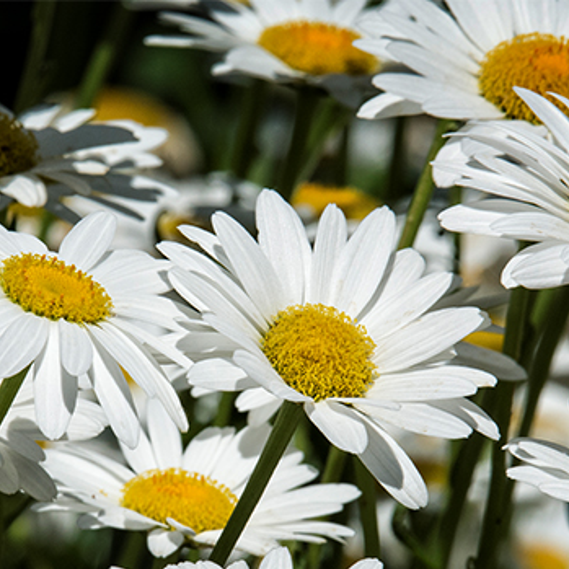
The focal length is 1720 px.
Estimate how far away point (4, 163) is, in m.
0.368
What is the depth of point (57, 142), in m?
0.387
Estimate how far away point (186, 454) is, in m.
0.363
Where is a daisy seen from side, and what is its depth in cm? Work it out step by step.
Location: (333, 331)
Edges: (183, 233), (493, 436)
Size in pixels = sqrt((493 - 183)**2 + (436 - 233)**2) = 371 px
True size ~ 6.5 cm
Depth = focal length * true size / size in pixels = 1720 * 6.5 / 371 = 30.1 cm
